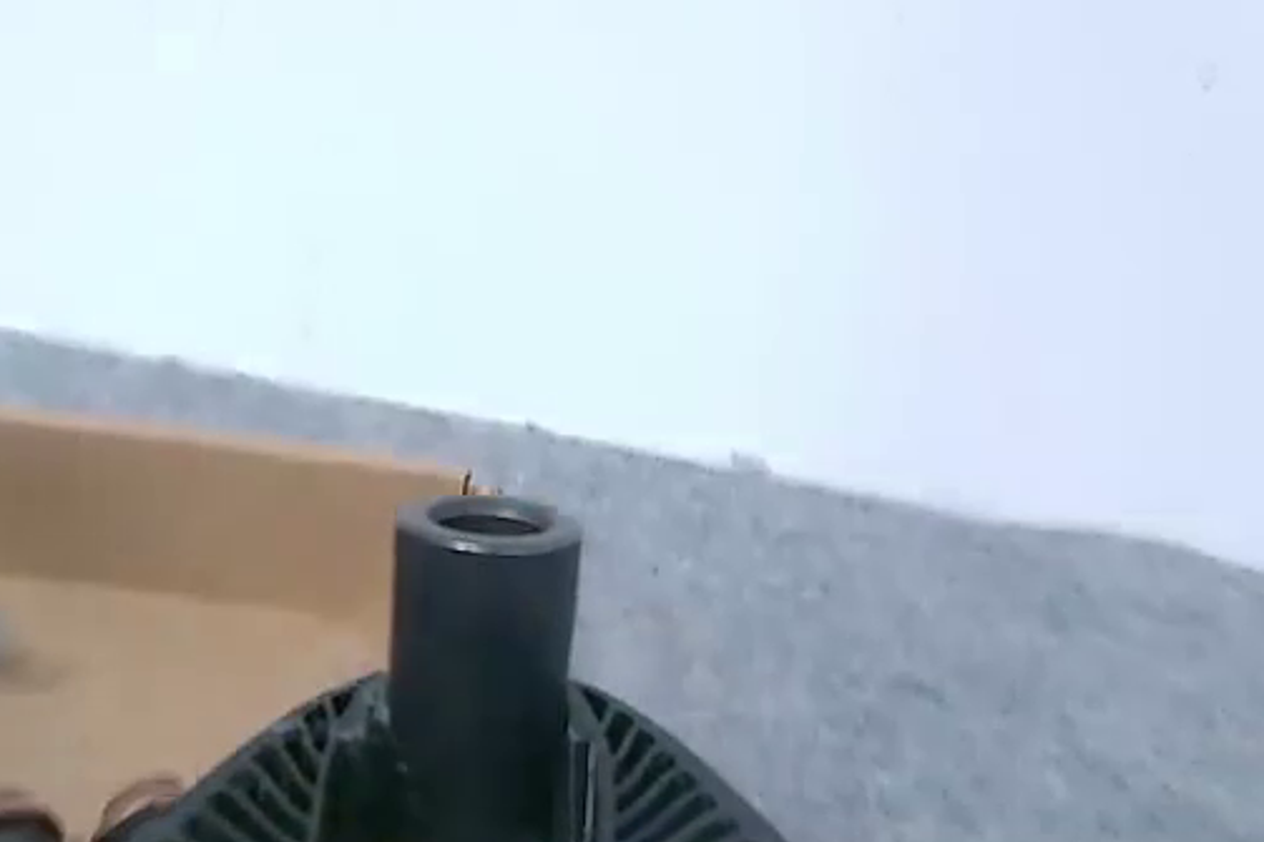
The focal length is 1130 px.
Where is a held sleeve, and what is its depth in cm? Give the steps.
Location: (481, 652)
Opposite edges: (387, 683), (566, 689)
Size in the image = √((566 − 387)² + (689 − 683)²) = 179 px
True size ≈ 1.8 cm
Distance = focal length × true size ÷ size in the image = 1130 × 1.8 ÷ 179 = 11.4 cm
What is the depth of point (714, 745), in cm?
24.4
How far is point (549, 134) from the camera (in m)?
0.330
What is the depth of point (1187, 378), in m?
0.323
